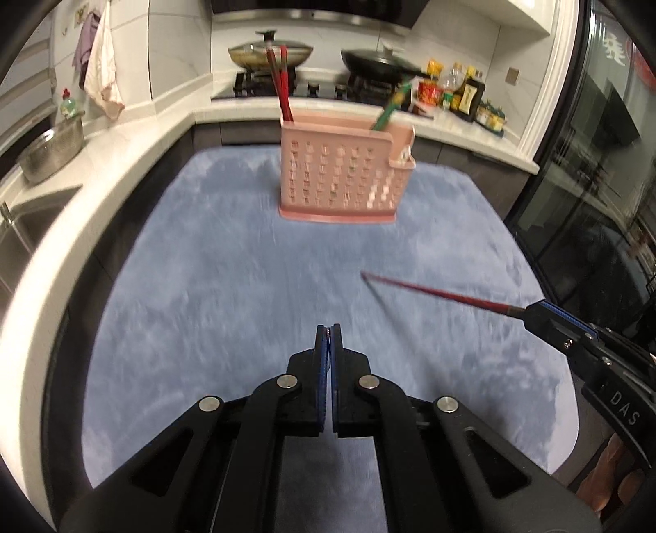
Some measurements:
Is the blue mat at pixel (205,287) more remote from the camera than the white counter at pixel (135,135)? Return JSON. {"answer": false}
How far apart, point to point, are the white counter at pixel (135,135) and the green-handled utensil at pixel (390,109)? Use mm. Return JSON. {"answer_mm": 597}
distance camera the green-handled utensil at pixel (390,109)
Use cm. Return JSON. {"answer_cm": 29.2}
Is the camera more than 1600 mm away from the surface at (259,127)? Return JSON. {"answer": false}
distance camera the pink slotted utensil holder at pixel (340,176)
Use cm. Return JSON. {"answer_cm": 32.2}
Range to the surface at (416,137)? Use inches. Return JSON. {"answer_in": 27.8}
